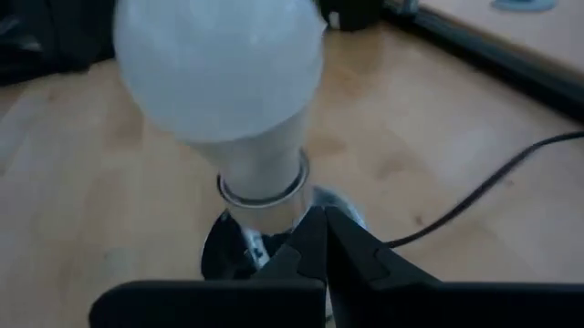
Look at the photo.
Now find how far point column 112, row 252 is from point column 306, row 228. Report lengths in meters. 0.179 m
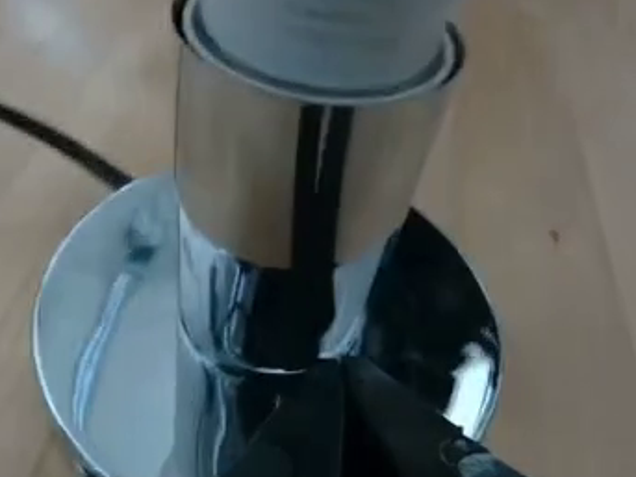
Now find how far point column 610, row 362 is from point column 525, row 342. Report lengths in meters. 0.020 m
